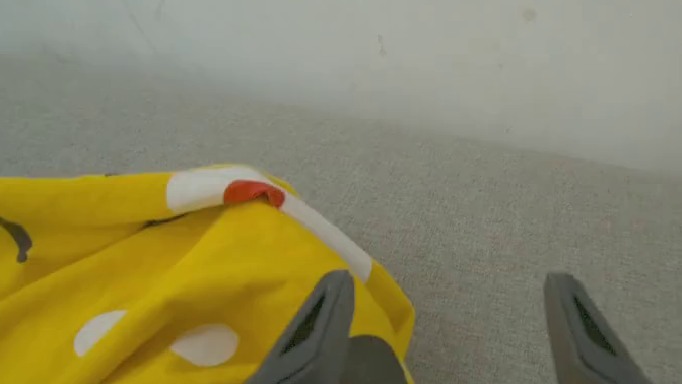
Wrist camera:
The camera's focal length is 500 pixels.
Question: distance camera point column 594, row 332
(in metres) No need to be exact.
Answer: 0.08 metres.

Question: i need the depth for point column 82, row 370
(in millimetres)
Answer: 153 millimetres.

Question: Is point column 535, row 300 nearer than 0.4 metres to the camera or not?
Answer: Yes.

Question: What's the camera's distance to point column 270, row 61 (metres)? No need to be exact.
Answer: 0.52 metres.

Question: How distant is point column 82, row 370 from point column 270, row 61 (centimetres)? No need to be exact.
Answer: 41 centimetres.

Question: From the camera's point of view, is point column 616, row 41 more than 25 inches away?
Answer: No.

